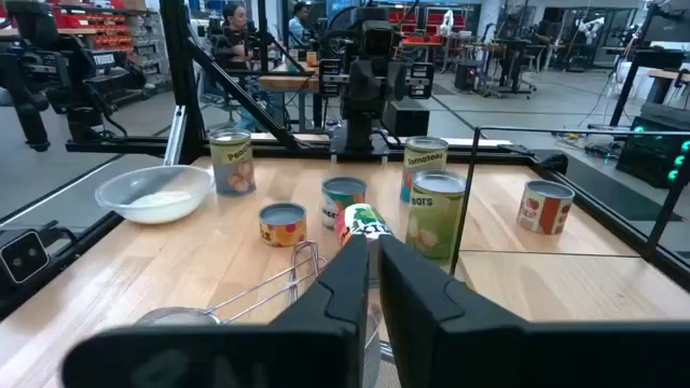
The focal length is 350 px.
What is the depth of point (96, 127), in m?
0.751
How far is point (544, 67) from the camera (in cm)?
499.1
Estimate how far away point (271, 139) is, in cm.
79.7
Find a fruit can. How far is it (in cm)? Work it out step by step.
Pixel: (231, 140)
Edge pixels: (213, 164), (252, 160)
Size in pixels = sqrt((252 - 213)^2 + (164 - 160)^2) = 39 px
Real size: about 6.3 cm
Distance from the camera = focal length * real size / size in pixels = 350 * 6.3 / 39 = 56.5 cm
